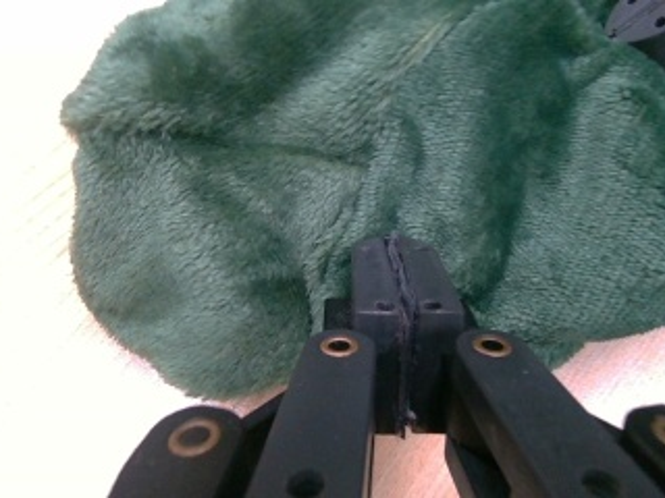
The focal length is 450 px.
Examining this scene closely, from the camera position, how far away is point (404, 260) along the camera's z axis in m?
0.091

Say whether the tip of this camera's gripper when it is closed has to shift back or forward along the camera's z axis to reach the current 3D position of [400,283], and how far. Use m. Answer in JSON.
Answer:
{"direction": "back", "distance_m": 0.027}

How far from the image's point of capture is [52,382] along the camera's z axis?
121mm

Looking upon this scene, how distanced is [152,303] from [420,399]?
0.066 m

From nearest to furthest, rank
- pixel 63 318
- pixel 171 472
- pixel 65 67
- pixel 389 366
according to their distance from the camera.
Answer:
pixel 171 472 < pixel 389 366 < pixel 63 318 < pixel 65 67

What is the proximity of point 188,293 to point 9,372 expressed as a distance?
0.057 m

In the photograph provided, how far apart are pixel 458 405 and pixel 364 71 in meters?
0.084

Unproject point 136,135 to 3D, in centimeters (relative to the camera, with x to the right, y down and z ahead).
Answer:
(-4.5, -2.6, 10.3)

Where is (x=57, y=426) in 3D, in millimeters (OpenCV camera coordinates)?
(-71, 46, 118)

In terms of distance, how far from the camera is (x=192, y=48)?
4.15 inches

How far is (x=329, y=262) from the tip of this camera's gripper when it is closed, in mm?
20

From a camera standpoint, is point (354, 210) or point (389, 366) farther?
point (354, 210)

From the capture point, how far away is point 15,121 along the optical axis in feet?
0.491

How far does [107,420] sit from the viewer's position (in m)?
0.119

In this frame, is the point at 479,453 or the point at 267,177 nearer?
the point at 479,453

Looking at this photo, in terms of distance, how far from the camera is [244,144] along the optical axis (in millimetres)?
116

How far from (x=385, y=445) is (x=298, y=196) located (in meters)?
0.073

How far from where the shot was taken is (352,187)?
0.341ft

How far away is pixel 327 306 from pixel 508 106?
7.3 cm

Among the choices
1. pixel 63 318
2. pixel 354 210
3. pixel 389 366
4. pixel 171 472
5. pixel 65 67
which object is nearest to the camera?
pixel 171 472

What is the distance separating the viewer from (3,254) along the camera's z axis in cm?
13.3

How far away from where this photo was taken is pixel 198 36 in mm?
106

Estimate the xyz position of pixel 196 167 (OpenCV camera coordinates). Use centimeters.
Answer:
(-3.3, -2.0, 11.0)

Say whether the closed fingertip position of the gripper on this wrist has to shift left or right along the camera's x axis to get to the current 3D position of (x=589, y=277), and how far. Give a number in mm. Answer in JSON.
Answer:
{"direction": "right", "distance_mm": 51}

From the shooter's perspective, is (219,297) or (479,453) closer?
(479,453)

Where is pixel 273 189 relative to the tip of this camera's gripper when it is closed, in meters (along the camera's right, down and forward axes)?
(-0.028, -0.023, 0.004)
